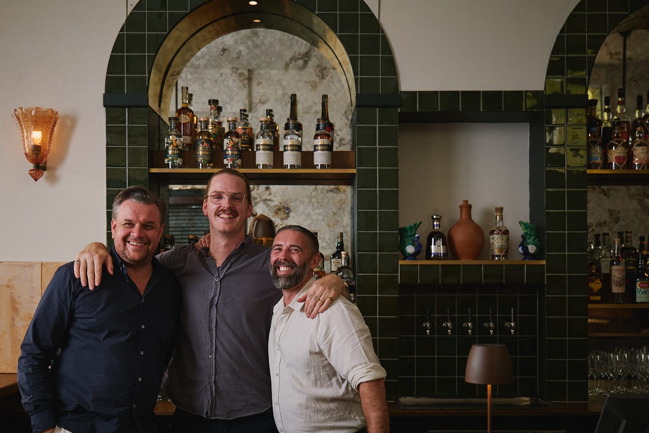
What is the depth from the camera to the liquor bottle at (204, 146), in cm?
367.4
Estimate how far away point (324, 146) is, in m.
3.635
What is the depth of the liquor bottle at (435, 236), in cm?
371.3
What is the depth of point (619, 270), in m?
3.758
